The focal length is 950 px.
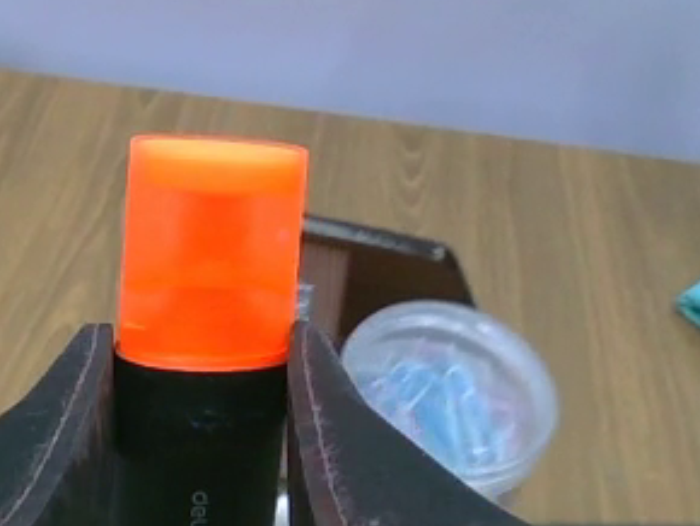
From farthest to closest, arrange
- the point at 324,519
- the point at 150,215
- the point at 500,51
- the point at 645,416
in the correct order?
the point at 500,51
the point at 645,416
the point at 150,215
the point at 324,519

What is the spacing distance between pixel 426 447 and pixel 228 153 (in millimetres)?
147

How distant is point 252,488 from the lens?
0.466ft

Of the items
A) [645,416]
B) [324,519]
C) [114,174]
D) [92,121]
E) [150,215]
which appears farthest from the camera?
[92,121]

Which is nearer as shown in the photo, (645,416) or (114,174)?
(645,416)

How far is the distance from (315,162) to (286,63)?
108 mm

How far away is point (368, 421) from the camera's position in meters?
0.104

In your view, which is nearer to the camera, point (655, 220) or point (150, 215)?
point (150, 215)

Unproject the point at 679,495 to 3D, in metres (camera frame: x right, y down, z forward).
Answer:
(0.138, 0.098, 0.419)

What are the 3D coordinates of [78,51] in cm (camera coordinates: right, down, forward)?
(-18.8, -14.6, 63.3)

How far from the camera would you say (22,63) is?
0.642 meters

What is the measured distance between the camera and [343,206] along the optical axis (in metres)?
0.533

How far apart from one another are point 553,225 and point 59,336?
277mm

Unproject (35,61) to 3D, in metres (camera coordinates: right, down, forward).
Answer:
(-0.221, -0.141, 0.639)

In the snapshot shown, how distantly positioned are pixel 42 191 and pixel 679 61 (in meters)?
0.405

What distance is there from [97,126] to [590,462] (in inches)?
13.20

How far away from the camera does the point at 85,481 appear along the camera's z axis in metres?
0.104

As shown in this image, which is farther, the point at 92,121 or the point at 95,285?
the point at 92,121

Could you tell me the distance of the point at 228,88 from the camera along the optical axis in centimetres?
64.6

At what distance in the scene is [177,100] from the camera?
0.589 metres

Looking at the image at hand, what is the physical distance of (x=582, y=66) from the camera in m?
0.625

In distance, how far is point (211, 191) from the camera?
5.29 inches

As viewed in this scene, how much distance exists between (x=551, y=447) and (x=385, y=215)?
163 mm
